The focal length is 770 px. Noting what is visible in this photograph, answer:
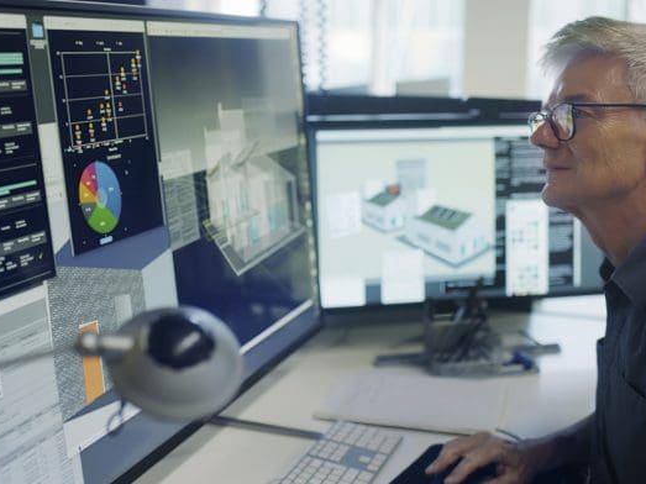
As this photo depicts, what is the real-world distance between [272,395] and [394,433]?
0.28 m

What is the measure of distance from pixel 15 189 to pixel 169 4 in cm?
105

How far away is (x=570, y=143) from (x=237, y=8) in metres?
0.95

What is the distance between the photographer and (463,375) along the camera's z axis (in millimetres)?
1505

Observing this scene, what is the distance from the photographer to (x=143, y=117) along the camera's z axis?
1.05m

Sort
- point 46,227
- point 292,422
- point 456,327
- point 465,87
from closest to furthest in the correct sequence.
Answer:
point 46,227
point 292,422
point 456,327
point 465,87

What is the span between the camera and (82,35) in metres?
0.94

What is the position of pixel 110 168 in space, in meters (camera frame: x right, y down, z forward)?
(-0.27, -0.09, 0.99)

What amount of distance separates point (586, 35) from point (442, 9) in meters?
1.86

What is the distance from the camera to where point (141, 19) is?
3.45 feet

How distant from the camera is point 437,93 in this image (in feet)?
6.64

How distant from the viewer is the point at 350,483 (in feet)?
3.60

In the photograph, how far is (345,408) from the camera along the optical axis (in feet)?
4.46

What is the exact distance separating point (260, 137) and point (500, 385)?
2.13 ft

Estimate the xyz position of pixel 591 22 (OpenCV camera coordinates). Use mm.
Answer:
(406, -332, 1146)

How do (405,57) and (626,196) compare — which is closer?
(626,196)

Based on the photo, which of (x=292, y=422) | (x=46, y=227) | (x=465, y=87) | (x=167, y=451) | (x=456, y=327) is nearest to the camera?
(x=46, y=227)

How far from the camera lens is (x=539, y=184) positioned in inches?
62.2

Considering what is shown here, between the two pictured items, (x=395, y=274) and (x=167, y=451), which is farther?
(x=395, y=274)

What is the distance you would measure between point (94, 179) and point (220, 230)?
0.31 m

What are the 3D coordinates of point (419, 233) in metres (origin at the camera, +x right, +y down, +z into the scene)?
(0.20, -0.02, 1.57)

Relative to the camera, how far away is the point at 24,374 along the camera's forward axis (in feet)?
2.83
